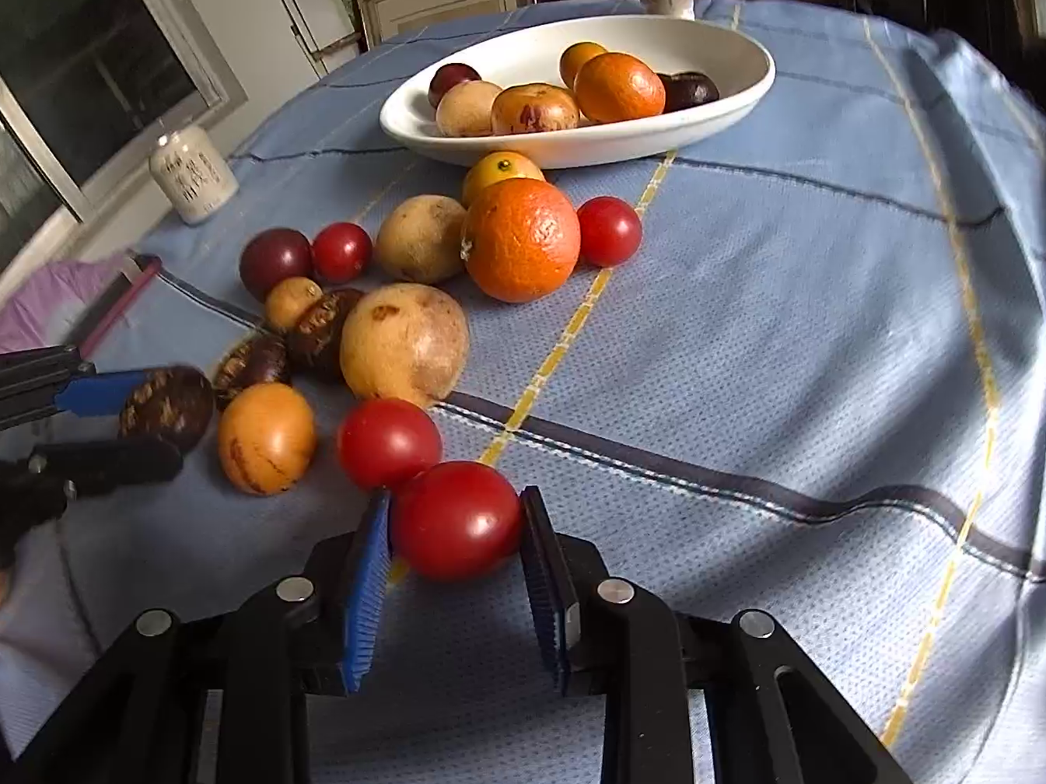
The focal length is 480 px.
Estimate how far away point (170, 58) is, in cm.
101.8
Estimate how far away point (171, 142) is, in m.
0.333
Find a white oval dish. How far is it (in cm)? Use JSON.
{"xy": [736, 61], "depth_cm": 22.0}
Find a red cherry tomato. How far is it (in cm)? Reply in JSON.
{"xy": [456, 517], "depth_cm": 10.7}
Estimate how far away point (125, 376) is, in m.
0.160
